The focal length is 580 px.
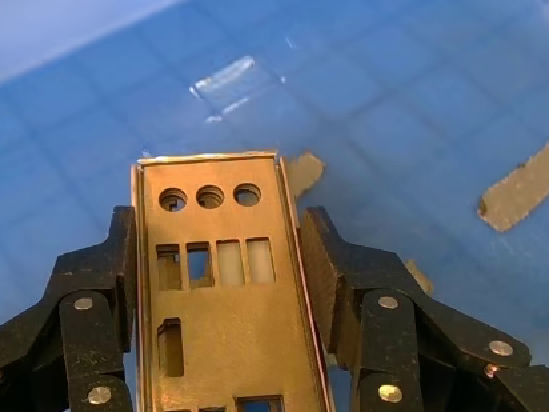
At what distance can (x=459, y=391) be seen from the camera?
0.11 m

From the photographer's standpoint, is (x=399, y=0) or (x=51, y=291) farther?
(x=399, y=0)

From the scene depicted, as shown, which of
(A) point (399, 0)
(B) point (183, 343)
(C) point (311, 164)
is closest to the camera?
(B) point (183, 343)

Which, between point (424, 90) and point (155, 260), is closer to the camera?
point (155, 260)

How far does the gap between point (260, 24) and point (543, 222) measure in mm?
130

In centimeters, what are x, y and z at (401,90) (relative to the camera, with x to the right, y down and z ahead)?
(4.7, -4.4, 23.3)

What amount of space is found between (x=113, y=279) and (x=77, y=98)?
11.4cm

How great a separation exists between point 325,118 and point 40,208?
0.11 metres

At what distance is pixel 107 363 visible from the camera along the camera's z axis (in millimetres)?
97

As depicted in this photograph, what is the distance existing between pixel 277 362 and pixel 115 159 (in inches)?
3.75

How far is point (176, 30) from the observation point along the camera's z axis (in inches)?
9.39

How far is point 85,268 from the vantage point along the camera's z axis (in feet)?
0.42

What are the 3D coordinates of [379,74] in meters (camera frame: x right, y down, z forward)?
(0.040, -0.052, 0.237)

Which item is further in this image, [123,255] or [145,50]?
[145,50]

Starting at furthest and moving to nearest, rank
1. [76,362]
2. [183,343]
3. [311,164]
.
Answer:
[311,164] → [183,343] → [76,362]

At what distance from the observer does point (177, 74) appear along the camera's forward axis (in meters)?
0.23

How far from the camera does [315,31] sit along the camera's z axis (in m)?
0.25

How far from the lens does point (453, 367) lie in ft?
0.37

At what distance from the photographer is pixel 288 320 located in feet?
0.51

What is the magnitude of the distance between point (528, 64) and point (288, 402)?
0.18 metres

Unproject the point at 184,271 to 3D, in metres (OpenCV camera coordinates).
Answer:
(-0.025, 0.018, 0.157)

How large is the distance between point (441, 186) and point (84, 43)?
147 mm

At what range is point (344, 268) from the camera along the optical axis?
0.14 meters
